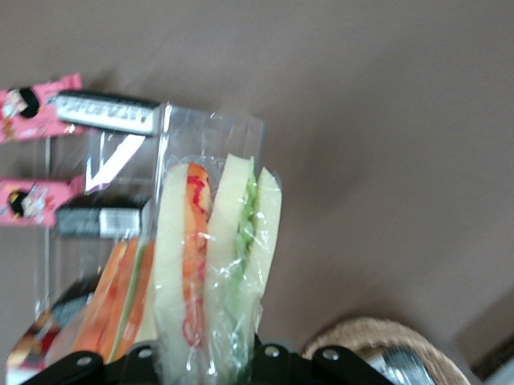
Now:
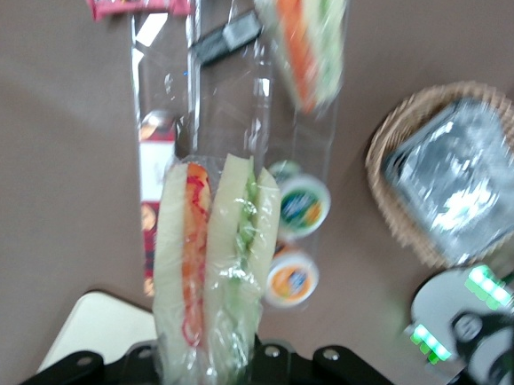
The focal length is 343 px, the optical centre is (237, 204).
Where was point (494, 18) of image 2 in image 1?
[449, 253]
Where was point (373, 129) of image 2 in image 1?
[303, 343]
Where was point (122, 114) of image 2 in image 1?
[28, 294]
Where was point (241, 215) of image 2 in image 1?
moved
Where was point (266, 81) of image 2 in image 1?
hidden
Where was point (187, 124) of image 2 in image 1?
hidden
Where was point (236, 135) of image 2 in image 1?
hidden
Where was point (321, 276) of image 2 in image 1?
out of view
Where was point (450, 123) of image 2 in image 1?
hidden
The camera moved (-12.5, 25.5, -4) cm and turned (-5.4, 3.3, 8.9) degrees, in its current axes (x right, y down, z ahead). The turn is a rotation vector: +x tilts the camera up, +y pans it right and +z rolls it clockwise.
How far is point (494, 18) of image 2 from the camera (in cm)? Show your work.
Same point in image 1: (449, 253)
Lens distortion: small
Corrected for the turn = (449, 253) rotated by (5.4, -3.3, -8.9) degrees = (424, 189)
Disparity in y = 189 - 18 = 171 px
Pixels from centre = 189 - 204 = -15 px
Depth = (focal length × move down - pixels from centre × move ahead) / disparity = (343 × 25.5 - (-15) × (-4)) / 171 = (8746.5 - 60) / 171 = 8686.5 / 171 = 50.8 cm
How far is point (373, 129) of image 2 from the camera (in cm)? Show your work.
Same point in image 1: (303, 343)
Lens distortion: small
Corrected for the turn = (303, 343) rotated by (5.4, -3.3, -8.9) degrees = (298, 296)
Disparity in y = 296 - 129 = 167 px
Pixels from centre = 296 - 204 = 92 px
Depth = (focal length × move down - pixels from centre × move ahead) / disparity = (343 × 25.5 - 92 × (-4)) / 167 = (8746.5 - (-368)) / 167 = 9114.5 / 167 = 54.6 cm
